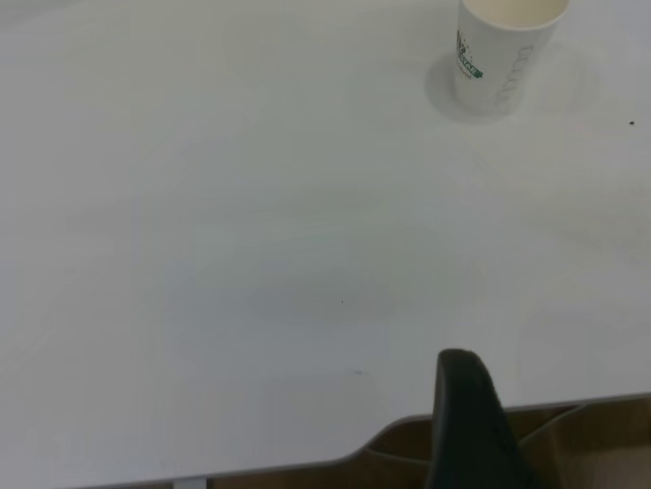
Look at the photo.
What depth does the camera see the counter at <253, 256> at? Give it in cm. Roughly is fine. Approximately 53 cm.
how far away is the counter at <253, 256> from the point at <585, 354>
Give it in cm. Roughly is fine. roughly 28 cm
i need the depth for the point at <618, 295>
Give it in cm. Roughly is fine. The depth is 51 cm.
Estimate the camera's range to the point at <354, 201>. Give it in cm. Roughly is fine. Roughly 55 cm.
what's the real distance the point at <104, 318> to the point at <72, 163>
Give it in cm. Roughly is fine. My estimate is 16 cm.
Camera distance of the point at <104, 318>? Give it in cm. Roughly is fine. The point at <104, 318> sits about 51 cm away.
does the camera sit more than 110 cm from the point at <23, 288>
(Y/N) N
